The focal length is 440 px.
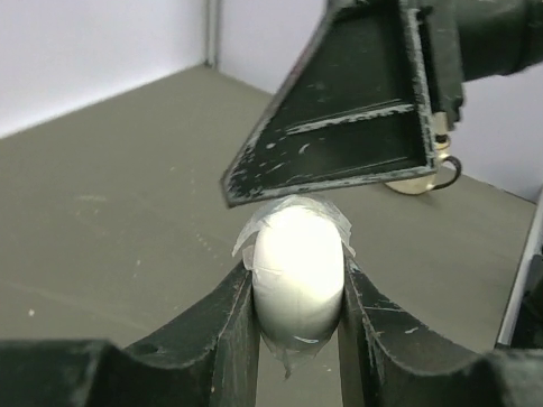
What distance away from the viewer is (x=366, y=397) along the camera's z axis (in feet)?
0.238

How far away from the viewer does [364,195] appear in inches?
25.49

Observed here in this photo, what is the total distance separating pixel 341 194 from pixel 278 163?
0.488 meters

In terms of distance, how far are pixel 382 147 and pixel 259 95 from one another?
2.437ft

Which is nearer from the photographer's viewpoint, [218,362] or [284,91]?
[218,362]

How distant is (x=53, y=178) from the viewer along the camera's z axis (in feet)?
1.971

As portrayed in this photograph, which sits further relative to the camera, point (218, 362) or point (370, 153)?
point (370, 153)

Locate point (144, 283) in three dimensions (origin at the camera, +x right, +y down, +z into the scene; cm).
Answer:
(-13.7, 8.6, 47.8)

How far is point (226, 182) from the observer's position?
17.2cm

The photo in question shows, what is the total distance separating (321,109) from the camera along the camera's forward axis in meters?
0.158

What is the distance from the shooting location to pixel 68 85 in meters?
0.750

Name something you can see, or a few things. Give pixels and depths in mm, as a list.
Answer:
- case (293,277): 106 mm

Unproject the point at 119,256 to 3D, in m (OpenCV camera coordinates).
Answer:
(-0.172, 0.060, 0.505)

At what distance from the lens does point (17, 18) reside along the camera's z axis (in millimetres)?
638

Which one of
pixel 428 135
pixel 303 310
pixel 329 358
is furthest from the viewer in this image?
pixel 329 358

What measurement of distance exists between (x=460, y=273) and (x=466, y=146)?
322 mm

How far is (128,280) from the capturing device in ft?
1.571
